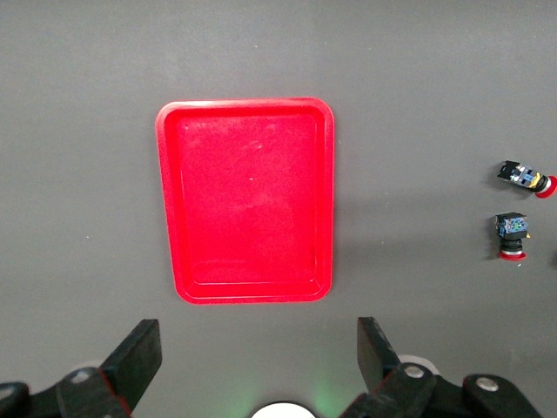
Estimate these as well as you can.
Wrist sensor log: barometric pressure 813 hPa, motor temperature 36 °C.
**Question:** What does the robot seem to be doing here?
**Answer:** It may be about to pick up the small objects and put them in the tray, though nothing is being held yet.

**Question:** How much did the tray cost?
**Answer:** The photo can't show its price.

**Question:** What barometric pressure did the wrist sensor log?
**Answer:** The logged barometric pressure was 813 hPa.

**Question:** Could you tell me how far apart the point seen at 511,234 and the red tray seen at 247,201 really are? Write numbers in words.
**Answer:** four hundred thirty-eight millimetres

**Question:** Measure how far the spot at pixel 86,81 and the spot at pixel 275,91 are from each other. Write numbers in words.
**Answer:** two hundred eighty-eight millimetres

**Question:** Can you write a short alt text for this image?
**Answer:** A robot gripper above a grey surface with a red tray and two small, colourful objects to its right.

